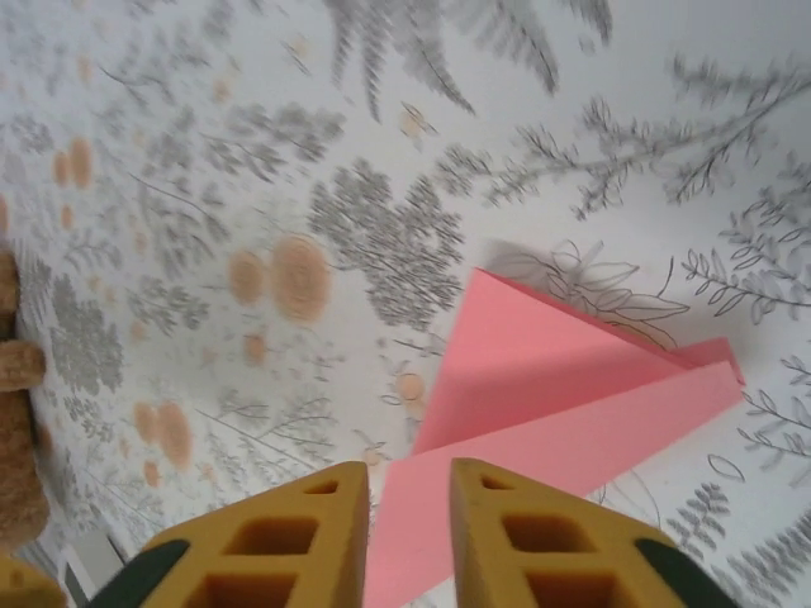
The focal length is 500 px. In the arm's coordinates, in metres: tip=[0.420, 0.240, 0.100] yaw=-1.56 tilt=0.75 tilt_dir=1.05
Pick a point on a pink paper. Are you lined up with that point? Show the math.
Pink paper: at (578, 449)
Where the gripper would land if lowered vertically: (559, 397)
Offset right in the image: about 0.008 m
Offset up in the image: about -0.012 m
Image right, in the arm's axes = (cos(yaw), sin(yaw)) = (cos(-1.56), sin(-1.56)) = (0.011, -1.000)
Image up, in the arm's axes = (-sin(yaw), cos(yaw)) = (1.000, 0.011)
Move = offset right * image right + offset up * image up = 0.008 * (0.011, -1.000) + (-0.012) * (1.000, 0.011) = (-0.012, -0.008) m
Target = tip + move = (0.420, 0.240) + (-0.012, -0.008) = (0.408, 0.232) m
Length of the move = sqrt((-0.012)^2 + (-0.008)^2) = 0.014 m
Lined up (within 0.02 m)? 0.014 < 0.02, so yes
